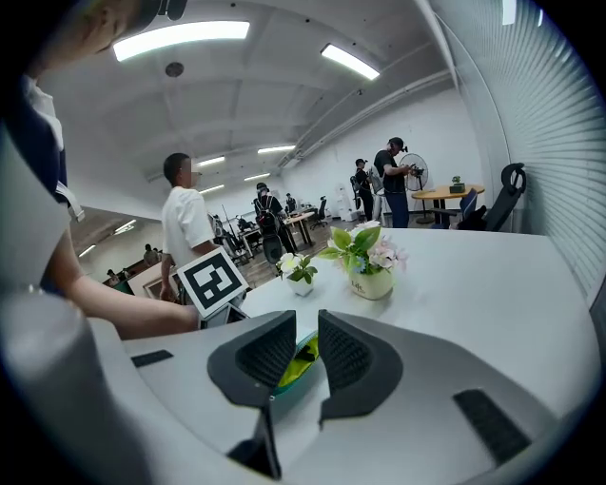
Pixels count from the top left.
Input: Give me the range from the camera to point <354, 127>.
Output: I'd say 322.1 cm.
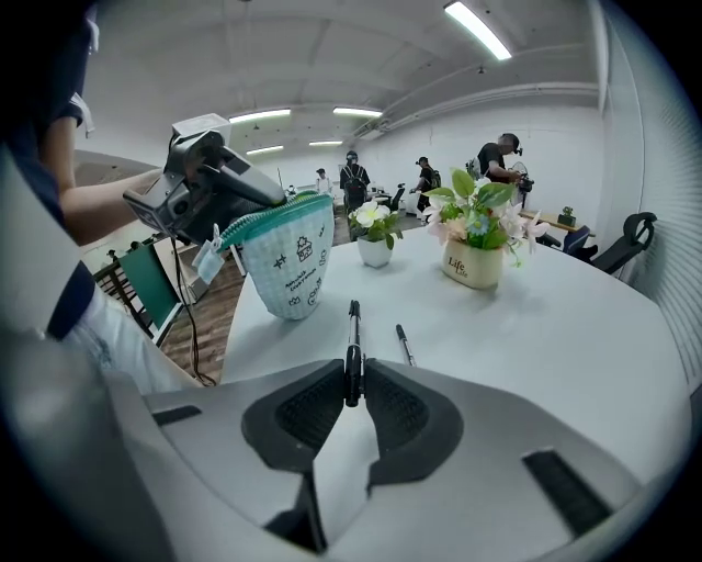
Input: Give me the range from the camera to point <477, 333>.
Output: I'd say 19.4 cm.
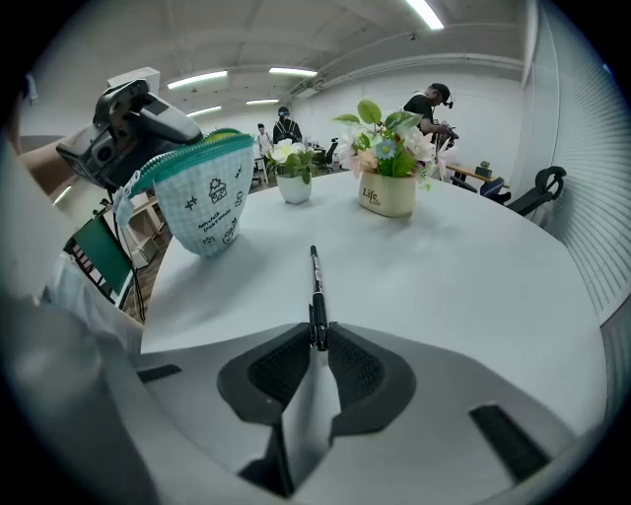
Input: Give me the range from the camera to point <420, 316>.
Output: I'd say 12.2 cm.
